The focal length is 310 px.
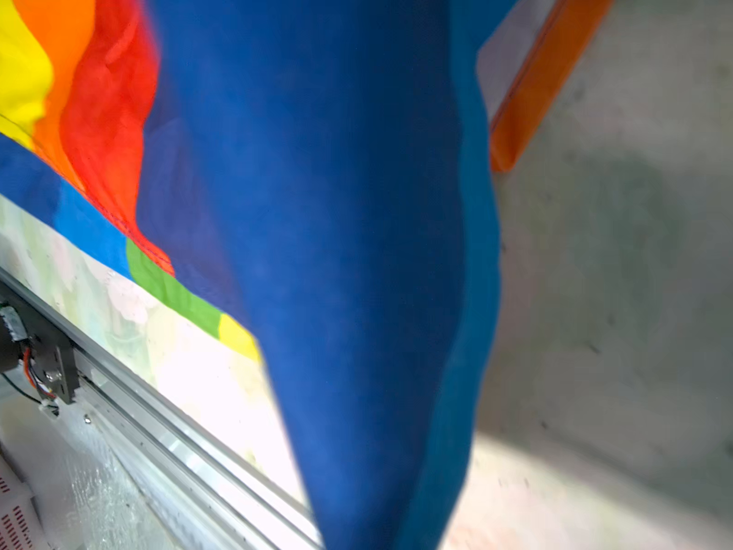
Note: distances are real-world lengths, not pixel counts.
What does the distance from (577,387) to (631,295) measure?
2.9 centimetres

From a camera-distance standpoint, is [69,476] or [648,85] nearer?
[648,85]

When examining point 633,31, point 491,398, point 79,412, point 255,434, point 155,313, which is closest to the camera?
point 633,31

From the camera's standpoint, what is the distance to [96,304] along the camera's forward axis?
25.1 cm

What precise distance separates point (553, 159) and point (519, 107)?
1.6 centimetres

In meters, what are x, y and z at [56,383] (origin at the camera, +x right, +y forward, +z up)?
(-0.307, 0.312, -0.101)

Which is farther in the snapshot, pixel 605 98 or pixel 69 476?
pixel 69 476

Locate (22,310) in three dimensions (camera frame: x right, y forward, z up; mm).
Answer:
(-336, 311, -33)

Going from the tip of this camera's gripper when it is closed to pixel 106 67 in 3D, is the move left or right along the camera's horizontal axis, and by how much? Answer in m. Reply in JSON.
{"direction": "left", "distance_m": 0.107}

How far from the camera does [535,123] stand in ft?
0.27

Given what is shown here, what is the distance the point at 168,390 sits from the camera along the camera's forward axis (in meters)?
0.22

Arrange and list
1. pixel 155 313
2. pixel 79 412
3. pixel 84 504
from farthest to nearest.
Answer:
pixel 84 504 > pixel 79 412 > pixel 155 313

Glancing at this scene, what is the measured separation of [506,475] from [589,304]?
6.5 centimetres

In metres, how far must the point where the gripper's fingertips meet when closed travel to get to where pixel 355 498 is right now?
0.02

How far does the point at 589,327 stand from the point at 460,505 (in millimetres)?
83

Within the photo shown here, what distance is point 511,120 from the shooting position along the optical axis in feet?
0.27

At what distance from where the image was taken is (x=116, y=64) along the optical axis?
12.8cm

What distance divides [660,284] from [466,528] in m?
0.11

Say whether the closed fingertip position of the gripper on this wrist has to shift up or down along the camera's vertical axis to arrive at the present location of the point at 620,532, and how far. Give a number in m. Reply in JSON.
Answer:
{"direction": "down", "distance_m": 0.022}

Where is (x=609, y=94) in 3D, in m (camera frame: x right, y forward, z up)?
(0.059, 0.074, 0.041)

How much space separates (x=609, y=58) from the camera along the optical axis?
0.239 feet

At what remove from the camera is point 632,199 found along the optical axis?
0.08 meters

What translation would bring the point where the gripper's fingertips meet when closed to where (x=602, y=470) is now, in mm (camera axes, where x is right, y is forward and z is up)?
(71, -2, -3)

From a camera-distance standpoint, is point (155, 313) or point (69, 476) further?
point (69, 476)

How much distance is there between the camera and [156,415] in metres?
0.24

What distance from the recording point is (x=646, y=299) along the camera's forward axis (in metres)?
0.08

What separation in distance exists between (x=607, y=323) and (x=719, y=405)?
31 millimetres
